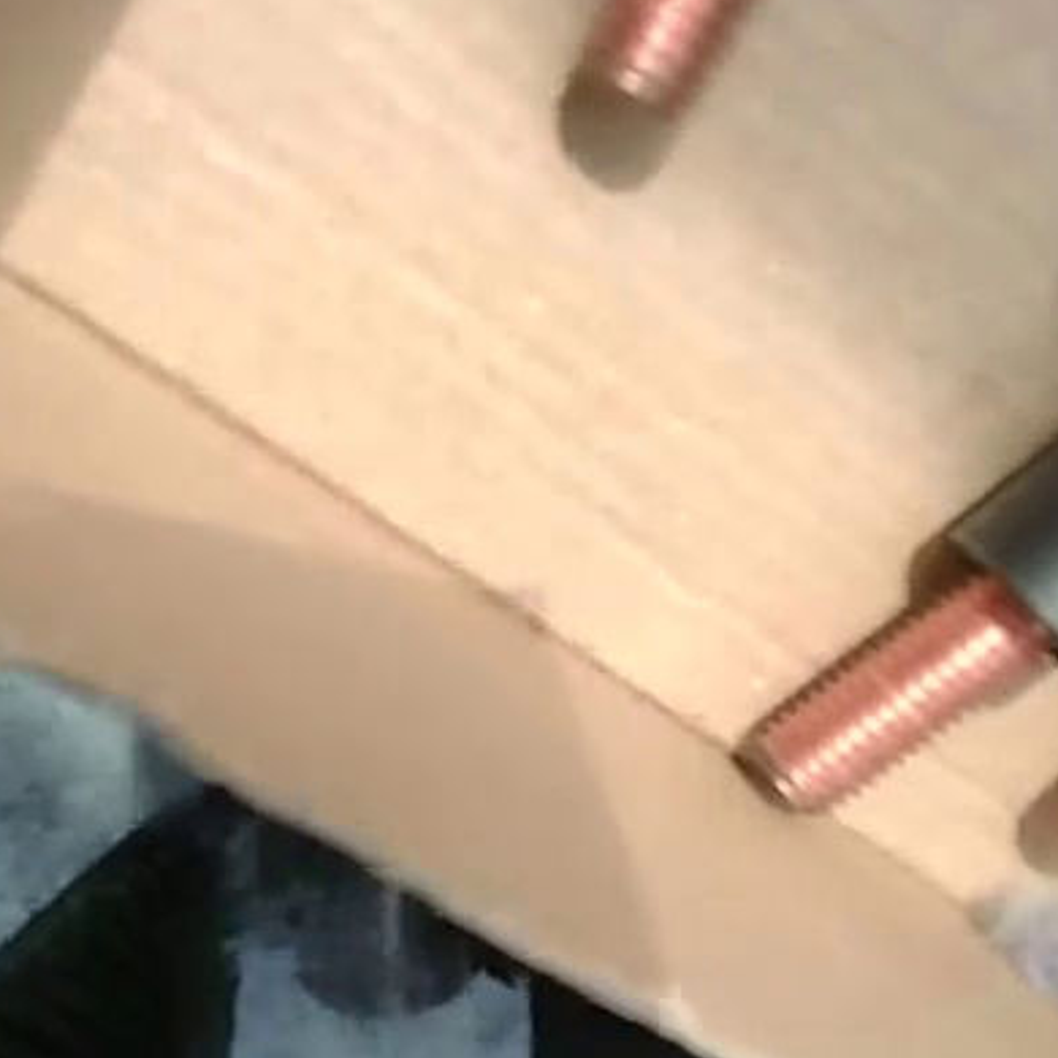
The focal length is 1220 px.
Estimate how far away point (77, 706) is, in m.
0.106
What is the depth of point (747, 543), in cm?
10.3
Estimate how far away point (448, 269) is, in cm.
9.4
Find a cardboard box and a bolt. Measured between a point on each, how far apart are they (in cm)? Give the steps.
Cardboard box: pixel (196, 332), depth ≈ 9.5 cm
Bolt: pixel (975, 647), depth ≈ 9.9 cm
Difference across the image ≈ 6.7 cm
Depth difference = 9.9 − 9.5 = 0.4 cm
Straight-line distance = √(difference across the image² + depth difference²) = √(6.7² + 0.4²) = 6.7 cm
